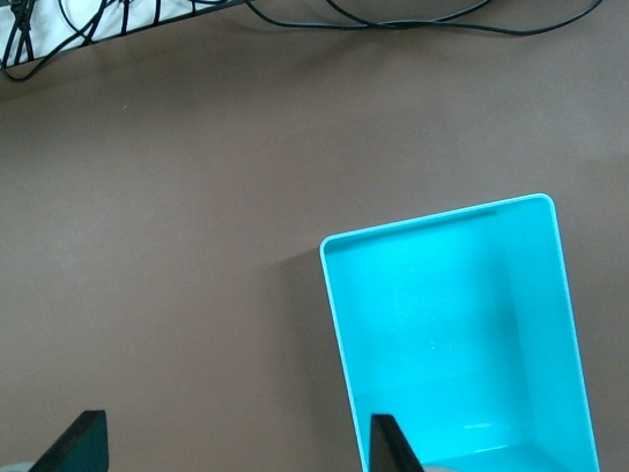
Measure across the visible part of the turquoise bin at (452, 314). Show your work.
Actual size ≈ 25.4 cm
Edge pixels: (346, 382), (576, 342)
Apparent size = √((576 − 346)² + (382 − 342)²) = 233 px
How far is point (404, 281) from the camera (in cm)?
55.6
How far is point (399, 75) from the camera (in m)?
0.552
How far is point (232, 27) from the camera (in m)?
0.557
